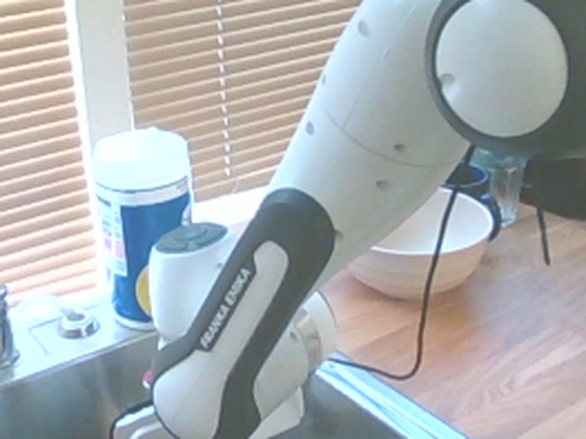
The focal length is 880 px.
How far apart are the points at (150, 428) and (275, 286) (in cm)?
29.1
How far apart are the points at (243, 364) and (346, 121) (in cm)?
19.8
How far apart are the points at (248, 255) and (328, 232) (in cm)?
6.1
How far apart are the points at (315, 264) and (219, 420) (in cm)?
16.1
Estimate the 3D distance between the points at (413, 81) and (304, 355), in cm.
28.6
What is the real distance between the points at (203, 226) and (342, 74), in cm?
27.8
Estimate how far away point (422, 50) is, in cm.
51.8
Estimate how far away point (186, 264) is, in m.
0.764
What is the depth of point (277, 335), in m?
0.625
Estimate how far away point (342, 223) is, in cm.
58.4
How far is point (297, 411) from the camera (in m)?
0.908
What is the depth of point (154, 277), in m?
0.785
